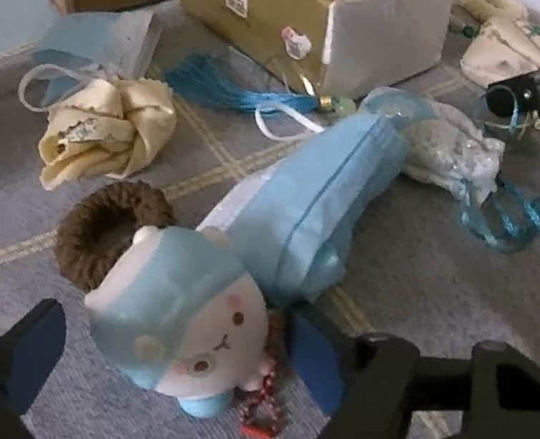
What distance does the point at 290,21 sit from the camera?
23.5cm

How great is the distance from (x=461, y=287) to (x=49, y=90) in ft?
0.61

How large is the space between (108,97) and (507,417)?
0.590ft

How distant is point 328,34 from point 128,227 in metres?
0.12

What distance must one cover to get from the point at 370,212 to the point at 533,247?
7.3 centimetres

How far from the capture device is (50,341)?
0.382 ft

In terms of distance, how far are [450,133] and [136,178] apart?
13.2 centimetres

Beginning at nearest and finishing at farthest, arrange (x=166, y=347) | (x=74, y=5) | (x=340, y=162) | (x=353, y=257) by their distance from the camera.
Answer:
(x=166, y=347)
(x=340, y=162)
(x=353, y=257)
(x=74, y=5)

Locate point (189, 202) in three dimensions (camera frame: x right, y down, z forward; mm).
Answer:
(-32, -7, 210)

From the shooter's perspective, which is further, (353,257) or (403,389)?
(353,257)

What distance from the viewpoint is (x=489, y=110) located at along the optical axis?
0.27 metres

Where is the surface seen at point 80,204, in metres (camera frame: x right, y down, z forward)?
(-0.069, -0.005, 0.187)

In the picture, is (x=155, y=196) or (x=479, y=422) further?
(x=155, y=196)

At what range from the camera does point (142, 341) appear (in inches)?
5.07

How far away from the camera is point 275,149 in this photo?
0.23 metres

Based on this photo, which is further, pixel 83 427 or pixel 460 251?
pixel 460 251

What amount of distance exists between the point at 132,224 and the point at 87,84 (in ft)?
0.21

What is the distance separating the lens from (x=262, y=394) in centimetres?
15.6

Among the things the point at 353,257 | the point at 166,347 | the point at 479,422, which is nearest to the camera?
the point at 479,422

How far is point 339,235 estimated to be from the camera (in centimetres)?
17.3

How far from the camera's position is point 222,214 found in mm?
183

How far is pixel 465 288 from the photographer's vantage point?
0.623ft

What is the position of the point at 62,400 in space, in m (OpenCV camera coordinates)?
(-0.062, 0.057, 0.150)
